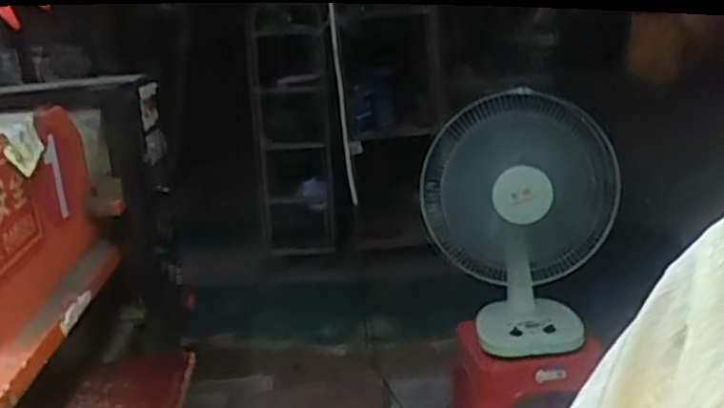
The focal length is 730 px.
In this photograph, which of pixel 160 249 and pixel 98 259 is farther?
pixel 160 249

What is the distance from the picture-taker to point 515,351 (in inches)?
60.96

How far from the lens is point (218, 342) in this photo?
2531 millimetres

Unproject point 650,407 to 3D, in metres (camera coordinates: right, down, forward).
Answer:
(0.105, 0.074, 0.265)

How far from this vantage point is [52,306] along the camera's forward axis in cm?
90.3

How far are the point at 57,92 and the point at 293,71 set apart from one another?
1.419 m

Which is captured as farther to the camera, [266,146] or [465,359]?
[266,146]

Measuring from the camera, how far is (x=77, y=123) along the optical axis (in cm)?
110.7

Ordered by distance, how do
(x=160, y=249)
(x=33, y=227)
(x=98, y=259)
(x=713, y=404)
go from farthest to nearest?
(x=160, y=249) → (x=98, y=259) → (x=33, y=227) → (x=713, y=404)

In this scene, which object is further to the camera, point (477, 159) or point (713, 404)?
point (477, 159)

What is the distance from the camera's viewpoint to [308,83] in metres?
2.330

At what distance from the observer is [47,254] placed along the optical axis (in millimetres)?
975

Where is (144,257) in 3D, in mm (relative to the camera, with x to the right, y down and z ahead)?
(-355, 88, 1186)

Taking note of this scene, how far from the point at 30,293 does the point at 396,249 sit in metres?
2.104

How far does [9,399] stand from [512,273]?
3.675ft

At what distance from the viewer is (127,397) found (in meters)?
0.930

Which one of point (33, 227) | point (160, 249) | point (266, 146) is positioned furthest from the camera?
point (266, 146)

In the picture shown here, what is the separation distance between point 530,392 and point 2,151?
119.4 centimetres

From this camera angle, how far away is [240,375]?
248.7 centimetres

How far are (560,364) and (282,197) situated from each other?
154.5 cm

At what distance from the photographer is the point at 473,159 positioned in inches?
57.75

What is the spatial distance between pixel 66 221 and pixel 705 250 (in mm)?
922

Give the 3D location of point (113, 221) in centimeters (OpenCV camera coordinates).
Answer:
(-38.2, 2.7, 111.9)
